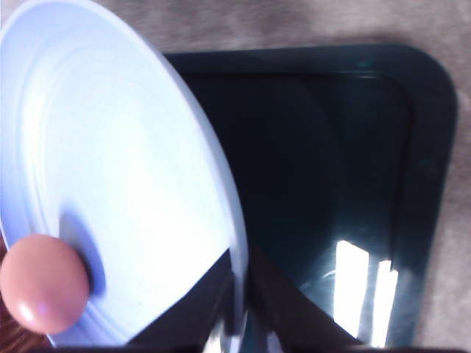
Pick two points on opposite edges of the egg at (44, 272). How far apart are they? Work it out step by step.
Actual size ≈ 5.0 cm
Opposite edges: (44, 235), (44, 332)
Apparent size = 332 - 235 = 97 px
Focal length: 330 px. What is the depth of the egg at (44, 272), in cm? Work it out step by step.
Distance = focal length × actual size / apparent size = 330 × 5.0 / 97 = 17.0 cm
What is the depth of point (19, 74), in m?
0.173
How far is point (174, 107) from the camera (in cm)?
12.5
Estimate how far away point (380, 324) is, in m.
0.132
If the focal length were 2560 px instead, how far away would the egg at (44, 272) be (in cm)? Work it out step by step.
Distance = focal length × actual size / apparent size = 2560 × 5.0 / 97 = 132.0 cm
